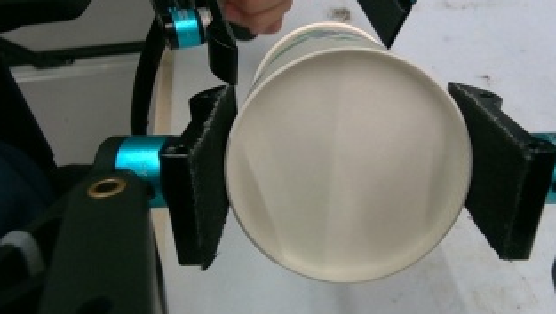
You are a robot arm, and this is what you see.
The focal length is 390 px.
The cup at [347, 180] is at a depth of 0.085 m.
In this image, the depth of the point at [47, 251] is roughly 0.073 m.
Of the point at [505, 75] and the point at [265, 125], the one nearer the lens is the point at [265, 125].
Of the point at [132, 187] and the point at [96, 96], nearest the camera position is the point at [132, 187].
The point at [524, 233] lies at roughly 0.076 m from the camera.
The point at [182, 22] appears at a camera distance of 0.154 m.
